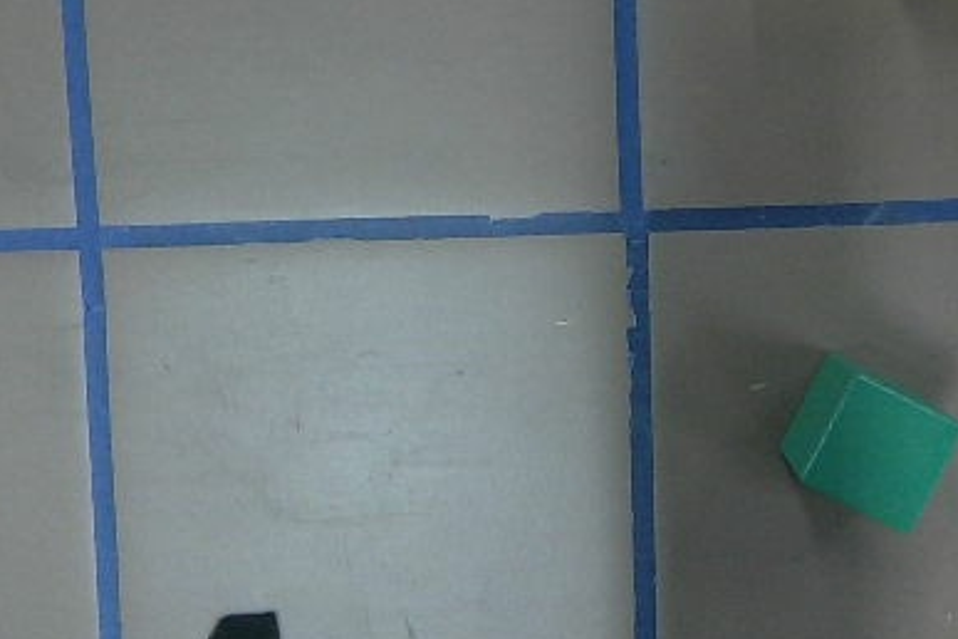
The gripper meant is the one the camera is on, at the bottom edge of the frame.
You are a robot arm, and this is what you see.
The green block: how far in front of the fingers, along the direction the hand points? Answer in millimeters. Number only.
Answer: 287
What's the lateral misalignment of the green block relative to the jaws? Answer in millimeters.
Answer: 117 to the right
